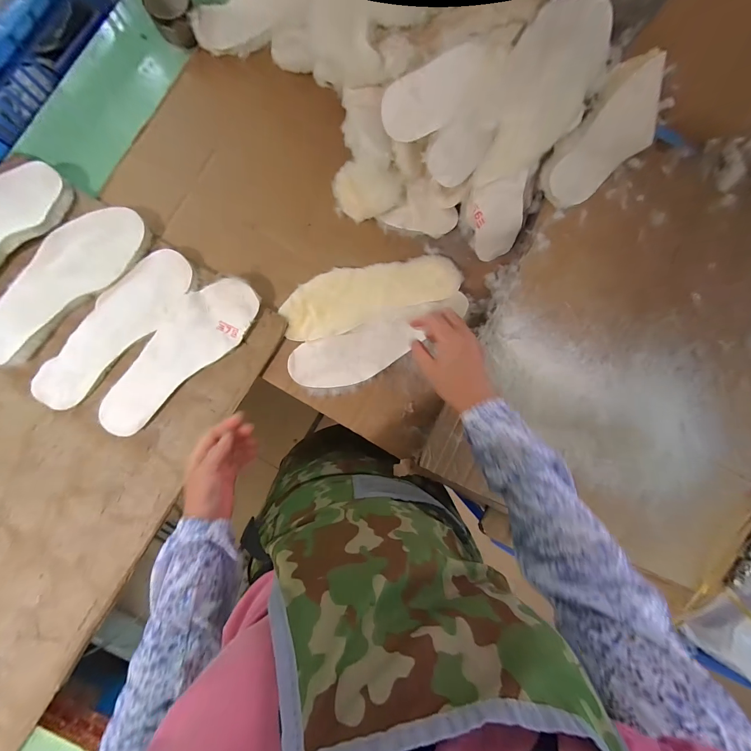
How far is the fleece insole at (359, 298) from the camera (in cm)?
47.5
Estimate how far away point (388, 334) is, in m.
0.467
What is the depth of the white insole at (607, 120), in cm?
44.6
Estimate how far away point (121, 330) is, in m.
0.455
